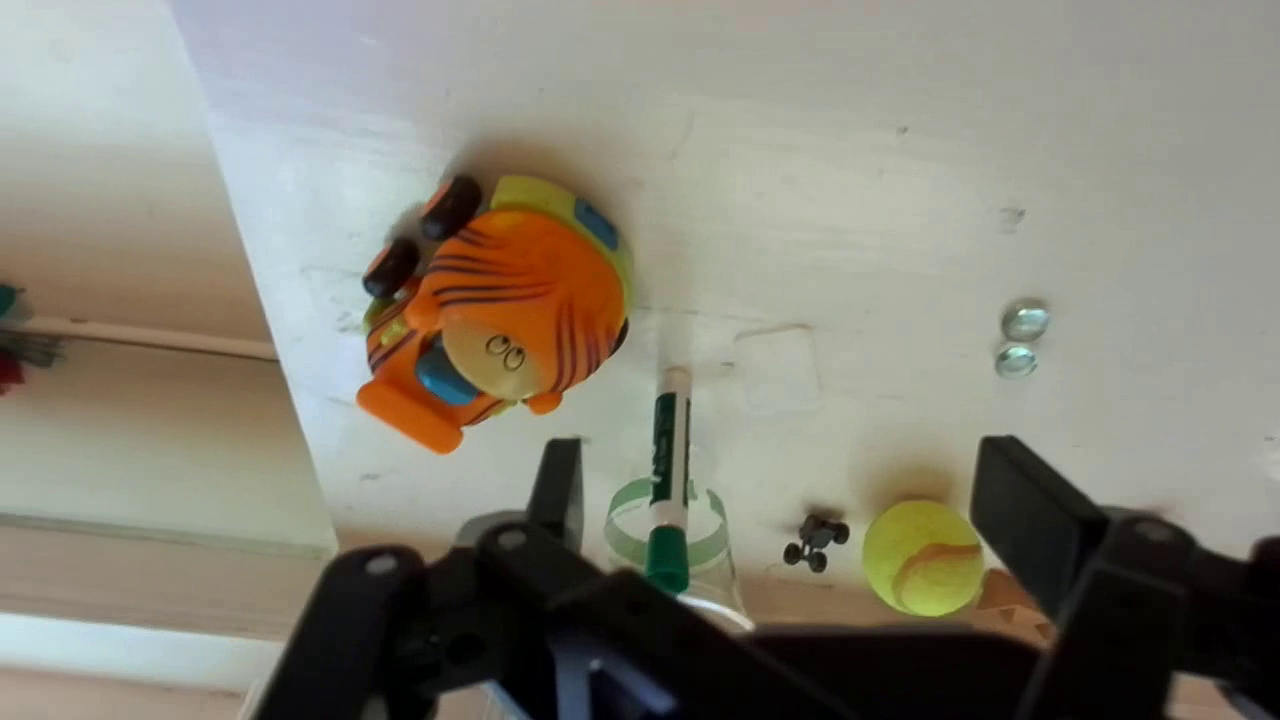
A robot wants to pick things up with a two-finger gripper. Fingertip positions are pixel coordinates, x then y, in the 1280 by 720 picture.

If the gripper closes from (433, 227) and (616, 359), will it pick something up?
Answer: Yes

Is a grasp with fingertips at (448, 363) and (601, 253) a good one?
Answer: No

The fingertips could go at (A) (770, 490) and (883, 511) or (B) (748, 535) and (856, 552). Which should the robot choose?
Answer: B

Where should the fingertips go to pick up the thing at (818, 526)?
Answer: [[764, 521], [855, 550]]

